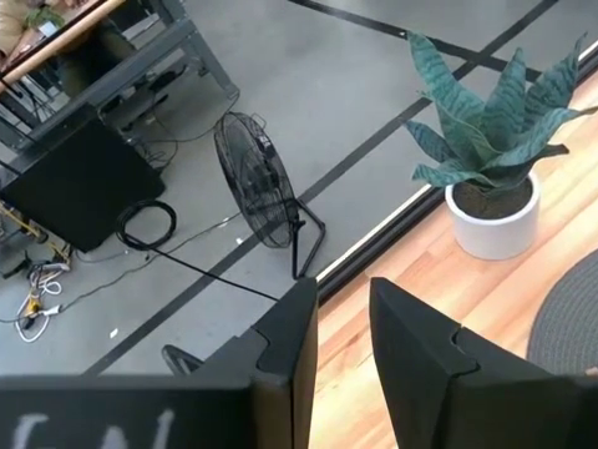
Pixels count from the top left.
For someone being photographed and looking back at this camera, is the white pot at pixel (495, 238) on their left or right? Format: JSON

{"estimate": "left"}

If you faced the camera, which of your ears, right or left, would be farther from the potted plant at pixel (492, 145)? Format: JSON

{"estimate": "right"}

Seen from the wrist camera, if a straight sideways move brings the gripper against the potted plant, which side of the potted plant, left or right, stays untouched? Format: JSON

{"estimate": "right"}

